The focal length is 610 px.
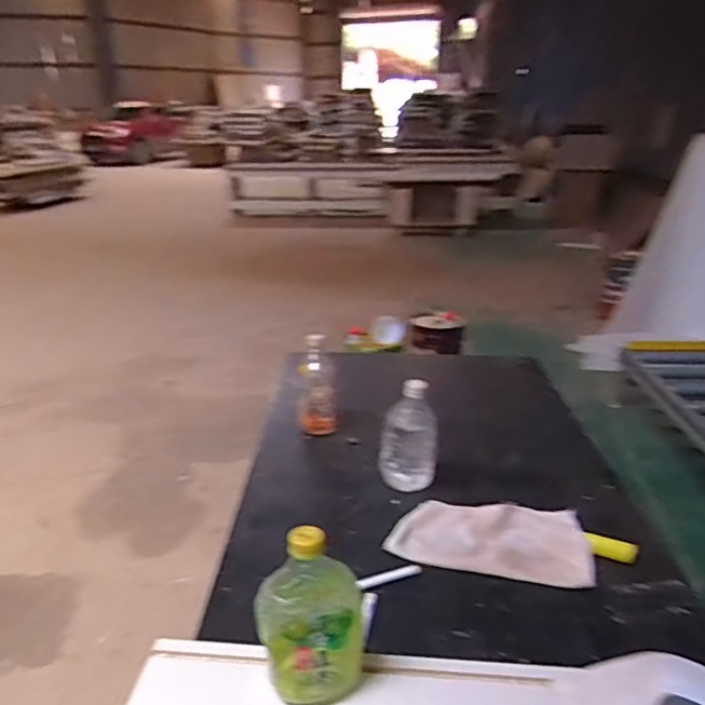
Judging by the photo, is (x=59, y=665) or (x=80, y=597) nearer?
(x=59, y=665)

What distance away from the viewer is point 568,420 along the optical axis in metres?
1.491

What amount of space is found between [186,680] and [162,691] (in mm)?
26

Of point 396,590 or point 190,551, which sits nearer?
point 396,590

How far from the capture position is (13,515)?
2.315 meters

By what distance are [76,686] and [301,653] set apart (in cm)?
134.8

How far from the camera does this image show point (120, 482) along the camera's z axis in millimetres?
2620

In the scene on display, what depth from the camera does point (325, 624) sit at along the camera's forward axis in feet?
1.825

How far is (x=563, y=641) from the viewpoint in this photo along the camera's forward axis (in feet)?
2.438

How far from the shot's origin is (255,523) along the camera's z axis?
3.094 feet

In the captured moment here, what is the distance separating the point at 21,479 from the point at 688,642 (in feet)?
7.976

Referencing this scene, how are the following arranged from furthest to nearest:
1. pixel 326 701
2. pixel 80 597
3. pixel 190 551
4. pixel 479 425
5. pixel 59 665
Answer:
pixel 190 551 > pixel 80 597 > pixel 59 665 > pixel 479 425 > pixel 326 701

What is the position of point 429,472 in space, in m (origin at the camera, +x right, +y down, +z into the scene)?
(0.137, 0.226, 1.088)

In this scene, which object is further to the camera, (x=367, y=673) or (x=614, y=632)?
(x=614, y=632)

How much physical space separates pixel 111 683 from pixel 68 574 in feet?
1.533

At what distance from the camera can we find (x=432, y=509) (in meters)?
0.980

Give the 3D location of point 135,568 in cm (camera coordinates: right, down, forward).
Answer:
(-73.2, 73.9, 195.0)

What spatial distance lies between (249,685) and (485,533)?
46.7 centimetres

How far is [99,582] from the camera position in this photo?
1859 mm

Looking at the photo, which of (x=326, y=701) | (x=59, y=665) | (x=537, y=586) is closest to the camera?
(x=326, y=701)

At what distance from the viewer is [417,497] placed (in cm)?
107.8

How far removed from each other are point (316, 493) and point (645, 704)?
0.664 metres

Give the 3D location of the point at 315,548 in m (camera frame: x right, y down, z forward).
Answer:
(-0.034, 0.183, 0.537)
